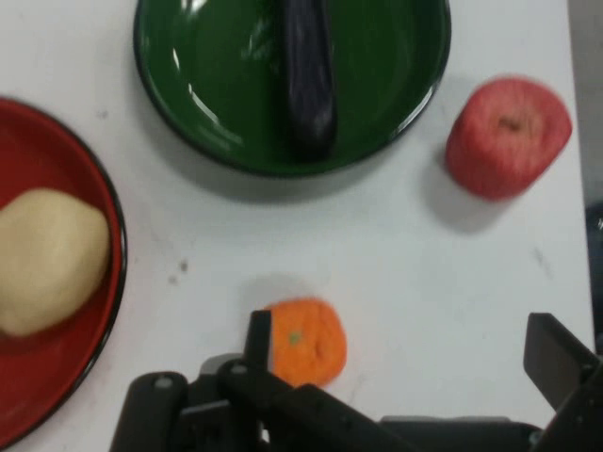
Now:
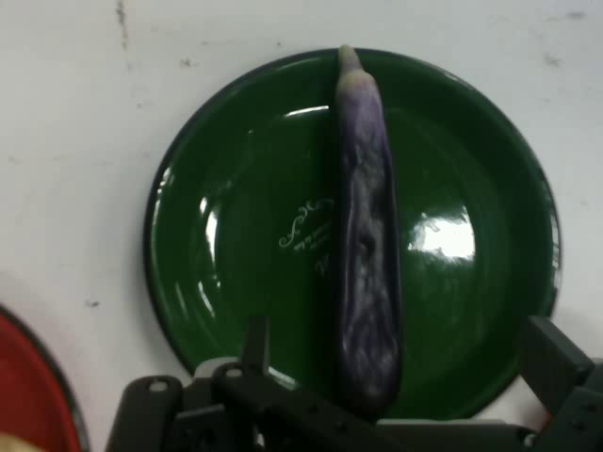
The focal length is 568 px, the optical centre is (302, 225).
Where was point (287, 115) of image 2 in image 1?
out of view
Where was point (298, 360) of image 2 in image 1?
[264, 133]
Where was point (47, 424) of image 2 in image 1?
[82, 188]
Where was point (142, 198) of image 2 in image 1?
[129, 34]
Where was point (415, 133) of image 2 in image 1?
out of view
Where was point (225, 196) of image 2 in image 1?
[194, 22]
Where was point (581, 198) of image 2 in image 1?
out of view
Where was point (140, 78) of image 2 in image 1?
out of view
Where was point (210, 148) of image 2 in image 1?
out of view
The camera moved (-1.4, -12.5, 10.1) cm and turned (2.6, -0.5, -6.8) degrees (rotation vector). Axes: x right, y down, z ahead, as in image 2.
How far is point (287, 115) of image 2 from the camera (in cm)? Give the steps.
Match in image 1: out of view, so can't triangulate
Depth ~ 35.6 cm
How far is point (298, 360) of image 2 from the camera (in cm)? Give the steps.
Match in image 1: (264, 133)
Lens distortion: small
Corrected for the turn = (264, 133) rotated by (-2.6, 0.5, 6.8) degrees = (279, 156)
Parallax in y = 156 - 360 = -204 px
Pixels from centre = 156 - 225 = -69 px
Depth = (focal length * move down - pixels from centre * move ahead) / parallax = (568 * (-12.5) - (-69) * 10.1) / (-204) = (-7100 - (-696.9)) / (-204) = -6403.1 / (-204) = 31.4 cm
